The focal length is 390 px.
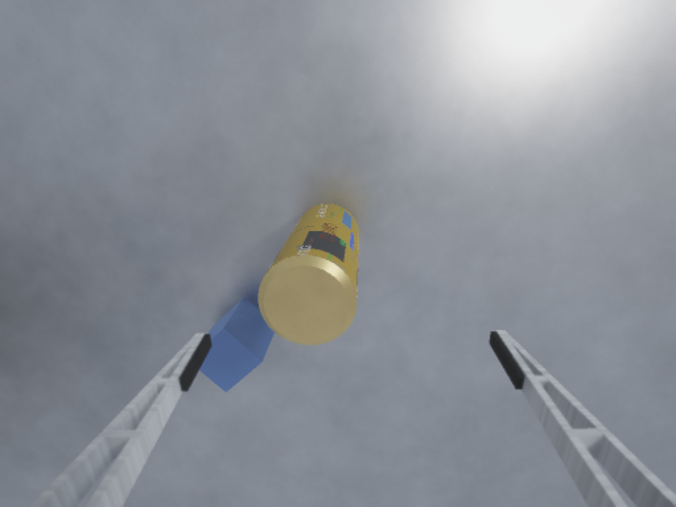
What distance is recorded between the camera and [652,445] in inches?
14.93

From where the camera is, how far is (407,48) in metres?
0.278

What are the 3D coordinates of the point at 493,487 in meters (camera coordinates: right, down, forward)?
(0.165, 0.249, 0.410)

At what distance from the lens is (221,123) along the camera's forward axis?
11.95 inches

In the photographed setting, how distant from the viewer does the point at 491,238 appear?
321 millimetres

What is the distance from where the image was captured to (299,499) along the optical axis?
0.433 m

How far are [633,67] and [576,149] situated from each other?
0.206ft

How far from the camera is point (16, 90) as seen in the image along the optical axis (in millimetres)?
305

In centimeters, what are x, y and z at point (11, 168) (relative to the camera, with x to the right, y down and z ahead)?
(-27.6, -7.2, 32.6)

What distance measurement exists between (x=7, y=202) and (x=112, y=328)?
0.463 feet

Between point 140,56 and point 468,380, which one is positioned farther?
point 468,380

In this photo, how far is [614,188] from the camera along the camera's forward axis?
30.1 cm

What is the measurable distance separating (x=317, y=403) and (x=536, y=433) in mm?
220

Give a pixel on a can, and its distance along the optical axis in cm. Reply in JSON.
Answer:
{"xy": [313, 279], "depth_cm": 19.6}

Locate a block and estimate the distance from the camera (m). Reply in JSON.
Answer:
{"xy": [236, 345], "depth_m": 0.305}

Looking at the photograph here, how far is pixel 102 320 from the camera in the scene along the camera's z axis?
0.371 meters

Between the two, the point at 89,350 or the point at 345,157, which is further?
the point at 89,350

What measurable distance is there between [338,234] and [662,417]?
372mm

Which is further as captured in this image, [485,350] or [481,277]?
[485,350]
